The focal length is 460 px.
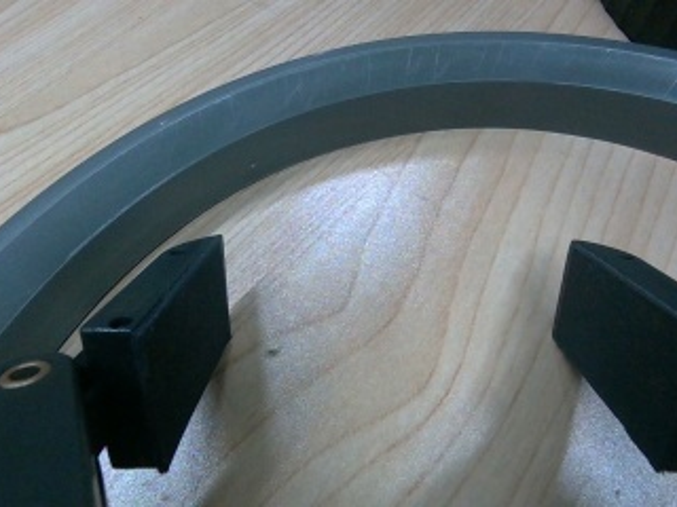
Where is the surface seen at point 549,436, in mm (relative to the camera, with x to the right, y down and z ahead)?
(43, 37, 92)

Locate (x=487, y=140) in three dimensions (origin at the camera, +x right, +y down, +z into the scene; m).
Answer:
(0.042, -0.032, 0.128)

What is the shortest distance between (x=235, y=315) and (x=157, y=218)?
0.093ft

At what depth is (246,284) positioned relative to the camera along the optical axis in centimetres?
10.9

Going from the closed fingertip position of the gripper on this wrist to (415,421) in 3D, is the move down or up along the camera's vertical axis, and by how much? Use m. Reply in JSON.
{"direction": "down", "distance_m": 0.027}

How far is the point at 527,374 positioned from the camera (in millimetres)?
98

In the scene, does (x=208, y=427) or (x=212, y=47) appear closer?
(x=208, y=427)

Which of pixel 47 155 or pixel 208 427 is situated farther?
pixel 47 155

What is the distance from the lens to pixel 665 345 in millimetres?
64

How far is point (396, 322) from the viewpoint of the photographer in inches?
4.09

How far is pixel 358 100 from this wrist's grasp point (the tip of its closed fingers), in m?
0.046

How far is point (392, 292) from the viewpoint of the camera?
0.107 metres

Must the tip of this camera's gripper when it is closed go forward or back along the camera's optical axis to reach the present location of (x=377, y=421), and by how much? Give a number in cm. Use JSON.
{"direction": "back", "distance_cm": 1.9}

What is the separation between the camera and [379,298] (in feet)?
0.350

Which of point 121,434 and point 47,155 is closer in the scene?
point 121,434

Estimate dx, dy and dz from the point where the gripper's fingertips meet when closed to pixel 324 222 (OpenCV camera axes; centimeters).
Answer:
(-1.6, -1.5, 0.3)

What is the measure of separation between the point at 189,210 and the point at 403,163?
5.7 centimetres

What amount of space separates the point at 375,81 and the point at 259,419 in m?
0.083

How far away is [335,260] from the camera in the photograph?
0.365ft

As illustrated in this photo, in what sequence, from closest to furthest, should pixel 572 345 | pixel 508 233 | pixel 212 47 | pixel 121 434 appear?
pixel 121 434 < pixel 572 345 < pixel 508 233 < pixel 212 47

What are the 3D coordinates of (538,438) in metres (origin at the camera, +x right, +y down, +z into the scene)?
(0.041, 0.038, 0.092)

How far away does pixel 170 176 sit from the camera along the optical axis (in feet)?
0.332

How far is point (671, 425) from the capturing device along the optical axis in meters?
0.063

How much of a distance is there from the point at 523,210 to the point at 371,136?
4.5 cm

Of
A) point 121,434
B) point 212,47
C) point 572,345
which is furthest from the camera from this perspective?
point 212,47

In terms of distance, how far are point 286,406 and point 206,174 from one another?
56 millimetres

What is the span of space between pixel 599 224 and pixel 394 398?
69mm
